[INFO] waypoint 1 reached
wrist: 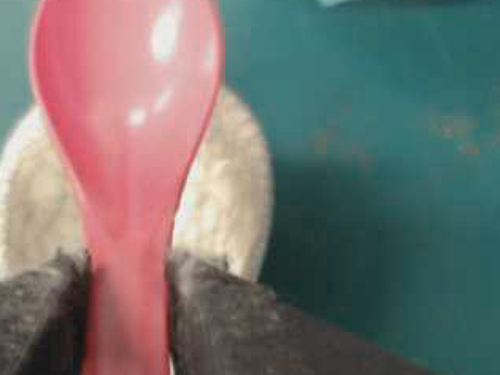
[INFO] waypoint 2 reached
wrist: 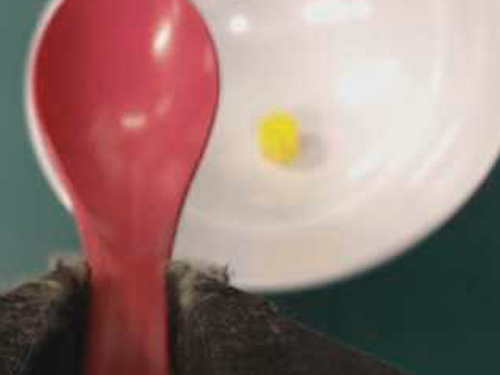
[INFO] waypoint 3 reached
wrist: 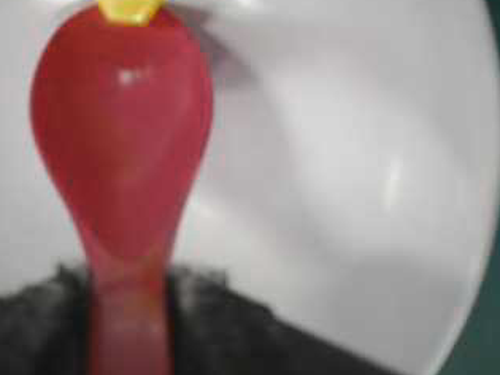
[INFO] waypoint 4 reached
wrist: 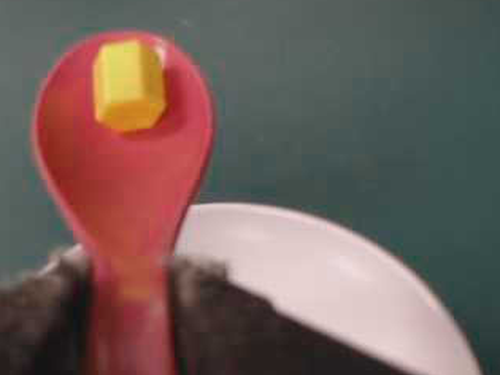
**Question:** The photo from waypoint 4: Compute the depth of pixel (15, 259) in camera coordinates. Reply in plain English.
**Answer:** Pixel (15, 259) sits about 40.3 cm away.

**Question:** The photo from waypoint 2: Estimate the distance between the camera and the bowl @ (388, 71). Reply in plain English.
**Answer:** Its depth is about 37.2 cm.

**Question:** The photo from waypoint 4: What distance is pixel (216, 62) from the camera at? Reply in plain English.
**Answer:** The camera is 45.8 cm from pixel (216, 62).

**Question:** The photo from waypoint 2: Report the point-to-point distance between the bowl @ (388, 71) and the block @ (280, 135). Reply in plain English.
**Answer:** ~4.7 cm

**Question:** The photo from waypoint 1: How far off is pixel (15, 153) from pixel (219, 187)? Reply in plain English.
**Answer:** ~4.7 cm

